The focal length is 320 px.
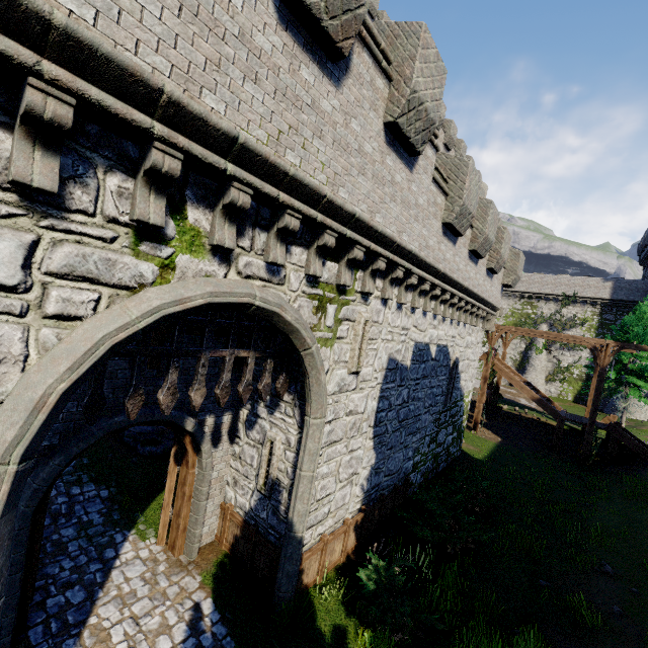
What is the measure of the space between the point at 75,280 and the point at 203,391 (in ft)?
8.79

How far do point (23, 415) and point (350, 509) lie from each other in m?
8.19

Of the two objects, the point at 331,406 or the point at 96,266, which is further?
the point at 331,406

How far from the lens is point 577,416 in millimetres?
22828

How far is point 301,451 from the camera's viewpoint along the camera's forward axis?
6918 millimetres

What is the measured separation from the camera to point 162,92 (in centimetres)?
325

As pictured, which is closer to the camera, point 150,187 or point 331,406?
point 150,187

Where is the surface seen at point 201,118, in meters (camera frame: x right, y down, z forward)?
(-1.36, -2.28, 3.60)

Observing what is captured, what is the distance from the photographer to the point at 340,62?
5.18 m

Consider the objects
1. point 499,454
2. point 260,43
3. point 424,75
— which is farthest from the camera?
point 499,454

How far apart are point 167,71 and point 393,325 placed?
24.5ft

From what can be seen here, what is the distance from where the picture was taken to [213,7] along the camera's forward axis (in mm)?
3531

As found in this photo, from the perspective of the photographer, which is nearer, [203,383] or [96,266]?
[96,266]

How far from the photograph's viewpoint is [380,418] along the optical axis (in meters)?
9.62

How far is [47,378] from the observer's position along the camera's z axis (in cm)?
317

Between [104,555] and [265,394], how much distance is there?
225 inches

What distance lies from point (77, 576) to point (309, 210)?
904 centimetres

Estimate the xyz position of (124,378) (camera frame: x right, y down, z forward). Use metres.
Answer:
(-3.88, 1.05, 6.29)

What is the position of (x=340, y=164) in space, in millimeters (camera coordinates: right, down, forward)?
(288, -2749, 5586)

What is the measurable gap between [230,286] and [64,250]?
6.20 feet

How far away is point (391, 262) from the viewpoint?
7852 mm

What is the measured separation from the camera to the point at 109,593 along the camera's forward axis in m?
6.72

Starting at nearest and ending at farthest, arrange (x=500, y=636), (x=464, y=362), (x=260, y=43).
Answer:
(x=260, y=43), (x=500, y=636), (x=464, y=362)
